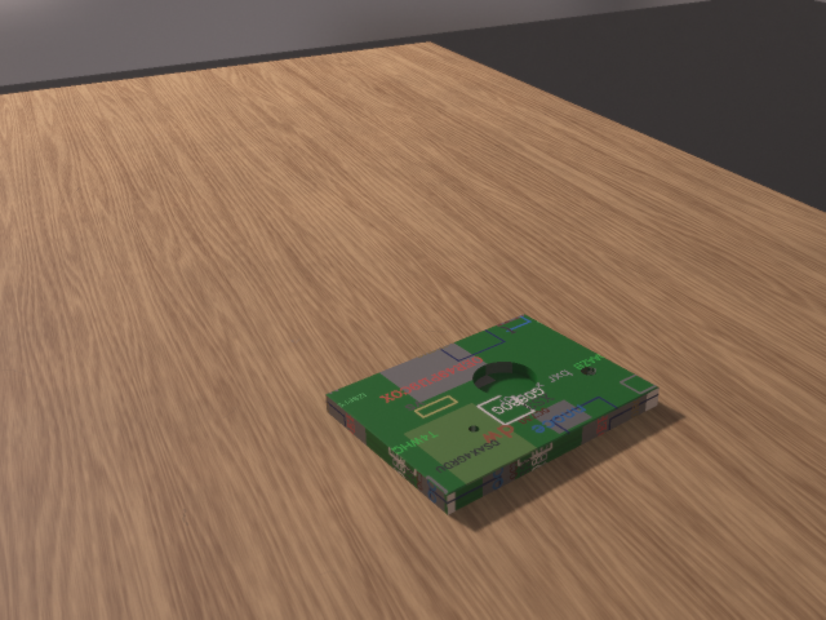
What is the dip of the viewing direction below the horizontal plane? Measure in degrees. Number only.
28
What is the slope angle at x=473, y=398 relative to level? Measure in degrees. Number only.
0
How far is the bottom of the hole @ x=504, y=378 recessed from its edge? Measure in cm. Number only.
0.5
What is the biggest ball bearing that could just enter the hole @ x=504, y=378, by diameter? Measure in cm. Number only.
2.7
